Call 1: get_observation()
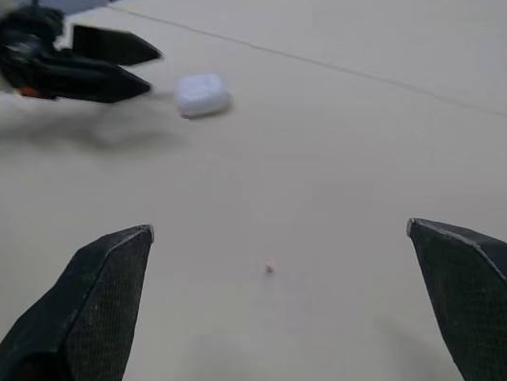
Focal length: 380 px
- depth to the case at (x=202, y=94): 31.2 cm
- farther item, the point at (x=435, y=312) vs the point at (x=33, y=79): the point at (x=33, y=79)
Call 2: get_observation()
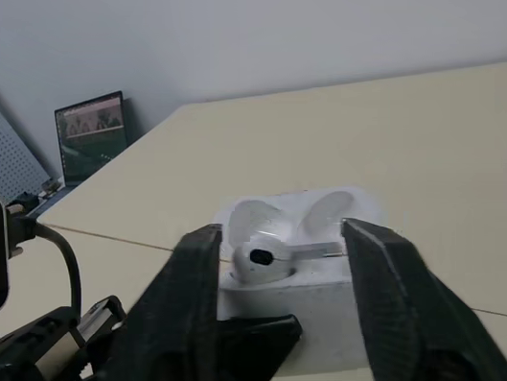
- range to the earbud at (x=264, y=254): 10.7 cm
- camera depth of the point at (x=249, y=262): 10.7 cm
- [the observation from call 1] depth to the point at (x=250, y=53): 42.2 cm
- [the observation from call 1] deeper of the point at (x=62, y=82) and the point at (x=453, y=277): the point at (x=62, y=82)
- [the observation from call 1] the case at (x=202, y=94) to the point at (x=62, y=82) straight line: 10.5 cm
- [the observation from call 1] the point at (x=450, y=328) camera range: 8.1 cm
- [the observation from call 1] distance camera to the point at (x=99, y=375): 6.5 cm
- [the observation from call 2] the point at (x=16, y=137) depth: 128.7 cm
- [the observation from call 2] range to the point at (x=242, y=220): 11.7 cm
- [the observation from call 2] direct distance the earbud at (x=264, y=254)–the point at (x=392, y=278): 4.5 cm
